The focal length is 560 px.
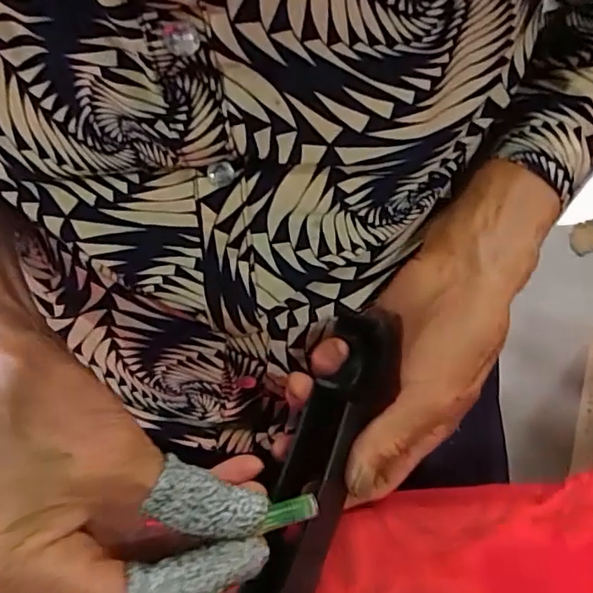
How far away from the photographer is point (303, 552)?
0.261 m

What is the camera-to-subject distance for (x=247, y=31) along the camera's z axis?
19.0 centimetres

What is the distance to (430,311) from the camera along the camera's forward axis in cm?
26.3

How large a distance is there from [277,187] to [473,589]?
21.3 centimetres

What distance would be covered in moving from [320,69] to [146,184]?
0.097 metres

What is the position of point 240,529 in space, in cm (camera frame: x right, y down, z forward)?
(-2.0, 8.7, 21.0)

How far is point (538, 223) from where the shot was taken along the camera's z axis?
0.270 meters

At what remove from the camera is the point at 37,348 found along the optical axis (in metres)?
0.213

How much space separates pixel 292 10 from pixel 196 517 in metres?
0.177

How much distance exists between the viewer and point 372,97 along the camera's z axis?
218mm

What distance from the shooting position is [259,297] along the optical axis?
0.273 m

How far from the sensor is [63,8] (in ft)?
0.621

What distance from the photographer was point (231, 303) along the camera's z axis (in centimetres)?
27.3

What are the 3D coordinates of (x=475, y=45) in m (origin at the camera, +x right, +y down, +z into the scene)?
(0.070, -0.096, 0.213)

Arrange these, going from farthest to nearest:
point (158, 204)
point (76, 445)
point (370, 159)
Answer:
point (158, 204), point (370, 159), point (76, 445)

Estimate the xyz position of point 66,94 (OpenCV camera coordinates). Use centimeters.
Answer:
(-8.4, -7.5, 22.2)

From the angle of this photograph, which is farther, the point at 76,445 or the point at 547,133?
the point at 547,133

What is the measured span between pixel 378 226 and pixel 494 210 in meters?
0.057

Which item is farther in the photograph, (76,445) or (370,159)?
(370,159)

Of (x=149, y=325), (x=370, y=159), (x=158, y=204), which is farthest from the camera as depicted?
(x=149, y=325)

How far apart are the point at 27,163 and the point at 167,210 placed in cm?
5.8

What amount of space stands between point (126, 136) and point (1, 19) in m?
0.052

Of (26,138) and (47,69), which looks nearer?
(47,69)
